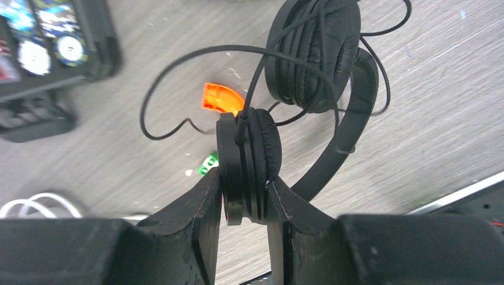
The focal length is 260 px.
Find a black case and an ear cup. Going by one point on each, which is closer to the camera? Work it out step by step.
Black case: pixel (37, 89), depth ≈ 32.0 cm
Ear cup: pixel (263, 130), depth ≈ 14.2 cm
Compare the depths: 14.2 < 32.0
Answer: ear cup
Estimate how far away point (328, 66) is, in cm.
15.8
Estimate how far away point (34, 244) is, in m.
0.033
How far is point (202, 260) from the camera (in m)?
0.082
